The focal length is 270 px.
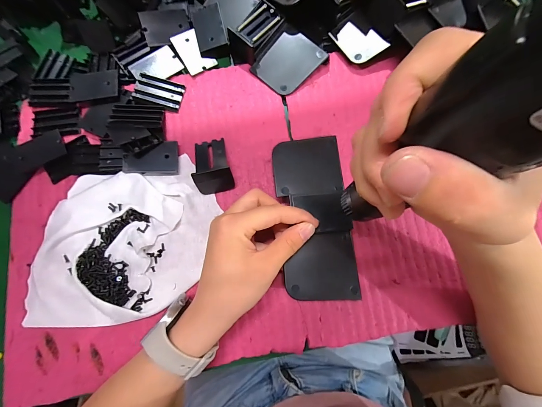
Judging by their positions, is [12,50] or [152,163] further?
[12,50]

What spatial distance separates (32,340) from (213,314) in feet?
0.68

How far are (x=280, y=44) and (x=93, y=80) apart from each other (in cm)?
21.9

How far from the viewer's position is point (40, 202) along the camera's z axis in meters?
0.30

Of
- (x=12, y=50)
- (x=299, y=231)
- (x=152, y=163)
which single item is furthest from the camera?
(x=12, y=50)

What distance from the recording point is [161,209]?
0.28 meters

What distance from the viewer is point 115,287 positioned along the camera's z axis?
269mm

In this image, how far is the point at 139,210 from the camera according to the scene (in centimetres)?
28.1

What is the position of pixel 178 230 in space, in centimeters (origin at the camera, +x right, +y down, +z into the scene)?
(-9.8, 2.8, 28.5)

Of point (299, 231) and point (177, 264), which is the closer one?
point (299, 231)

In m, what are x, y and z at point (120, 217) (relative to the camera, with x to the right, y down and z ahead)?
(-0.160, 0.015, 0.288)

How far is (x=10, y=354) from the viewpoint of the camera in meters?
0.27

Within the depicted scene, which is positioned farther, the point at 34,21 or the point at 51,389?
the point at 34,21

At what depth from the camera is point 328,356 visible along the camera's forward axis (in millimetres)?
426

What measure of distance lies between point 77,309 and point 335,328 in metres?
0.25

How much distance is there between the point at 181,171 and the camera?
0.988 ft

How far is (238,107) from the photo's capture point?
317mm

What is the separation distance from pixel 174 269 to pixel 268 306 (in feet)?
0.34

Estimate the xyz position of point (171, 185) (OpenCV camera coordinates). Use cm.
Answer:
(-10.7, -1.9, 29.3)

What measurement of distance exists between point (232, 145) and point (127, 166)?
0.11 metres

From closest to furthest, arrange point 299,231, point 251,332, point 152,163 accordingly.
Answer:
point 299,231
point 251,332
point 152,163

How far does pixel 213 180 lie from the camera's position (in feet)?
0.94

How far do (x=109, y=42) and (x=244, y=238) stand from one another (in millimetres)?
291
